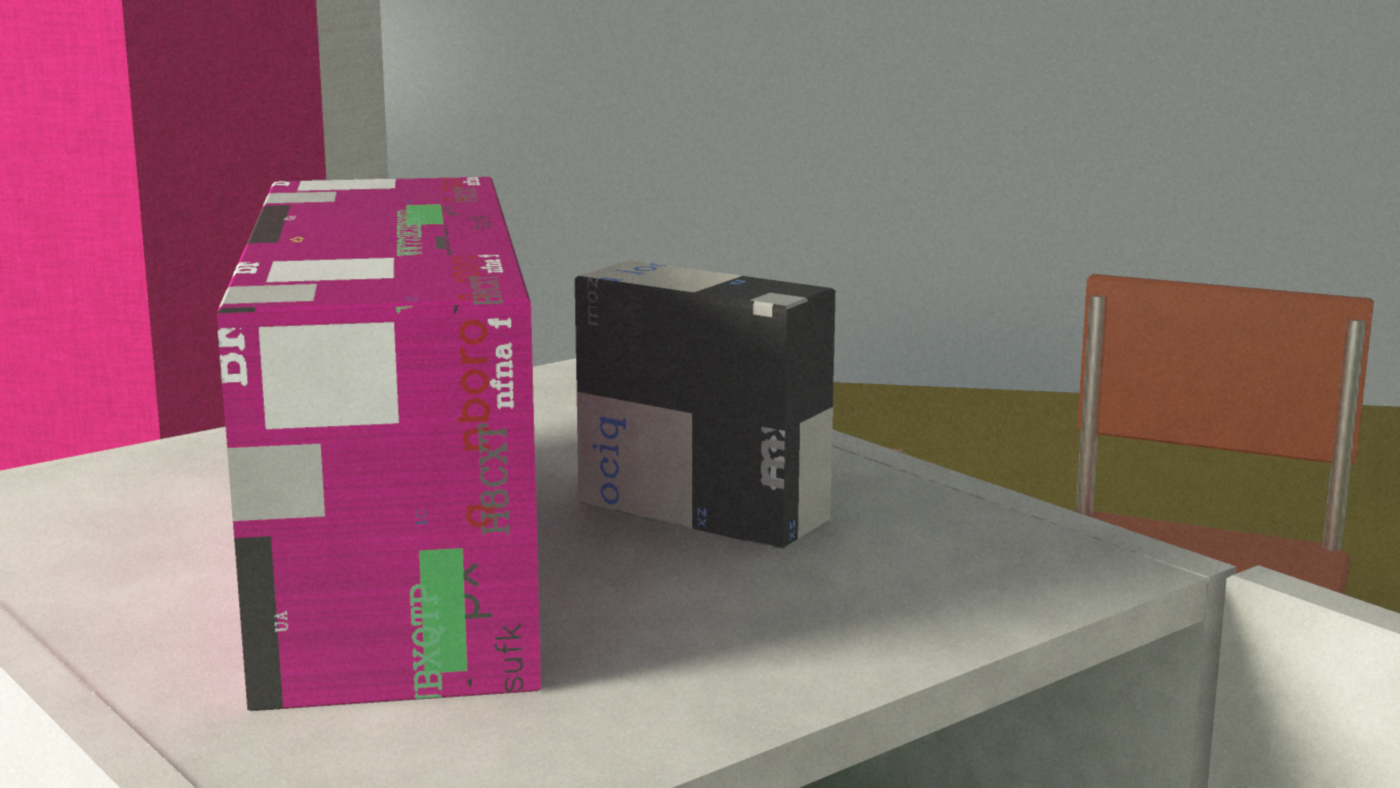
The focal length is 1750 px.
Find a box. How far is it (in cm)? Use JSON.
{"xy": [381, 445], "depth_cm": 38.6}
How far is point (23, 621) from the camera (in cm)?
44.8
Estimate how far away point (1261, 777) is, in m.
0.482
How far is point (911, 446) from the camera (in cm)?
466.7
